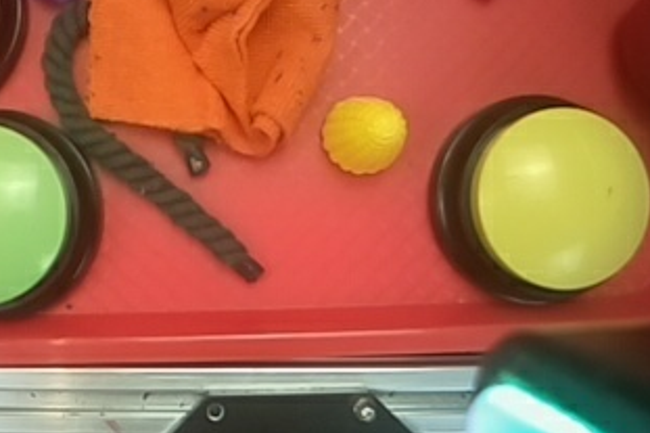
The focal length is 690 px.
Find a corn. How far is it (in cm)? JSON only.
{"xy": [364, 134], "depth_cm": 27.4}
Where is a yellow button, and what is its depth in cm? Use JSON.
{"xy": [556, 199], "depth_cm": 26.0}
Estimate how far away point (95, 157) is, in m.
0.295
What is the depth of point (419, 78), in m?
0.298
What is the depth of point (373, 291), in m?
0.295
